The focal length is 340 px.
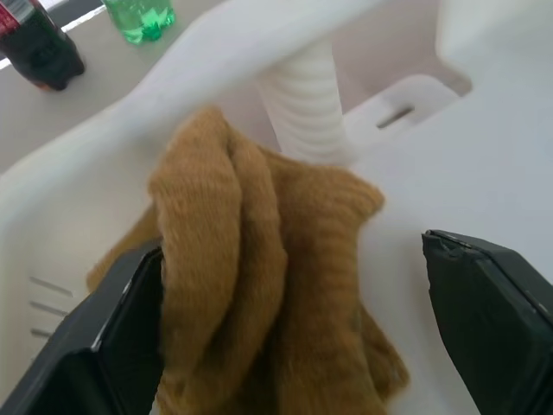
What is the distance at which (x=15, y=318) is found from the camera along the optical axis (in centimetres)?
9.0

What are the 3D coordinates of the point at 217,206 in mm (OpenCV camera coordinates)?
(-11, 0, 71)

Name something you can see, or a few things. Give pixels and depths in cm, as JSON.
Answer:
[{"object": "mustard-yellow sock", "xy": [258, 284], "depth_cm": 7.2}]

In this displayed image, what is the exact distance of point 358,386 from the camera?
2.71 inches

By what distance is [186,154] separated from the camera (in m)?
0.077

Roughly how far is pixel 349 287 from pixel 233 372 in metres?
0.031

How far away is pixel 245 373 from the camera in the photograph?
74 millimetres

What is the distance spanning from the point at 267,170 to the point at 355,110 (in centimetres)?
9.5

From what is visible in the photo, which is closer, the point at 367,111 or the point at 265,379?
the point at 265,379

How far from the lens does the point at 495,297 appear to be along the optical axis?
0.065 metres

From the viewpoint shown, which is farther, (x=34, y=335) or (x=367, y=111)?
(x=367, y=111)

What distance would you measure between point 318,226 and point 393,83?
132mm

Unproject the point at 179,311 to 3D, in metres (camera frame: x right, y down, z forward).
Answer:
(-0.018, 0.021, 0.067)

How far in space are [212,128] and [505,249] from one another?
0.238 feet

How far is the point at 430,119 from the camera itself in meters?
0.134

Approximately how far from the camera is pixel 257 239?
7.6 centimetres

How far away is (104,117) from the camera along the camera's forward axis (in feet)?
0.327

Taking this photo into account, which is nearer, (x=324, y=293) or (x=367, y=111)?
(x=324, y=293)
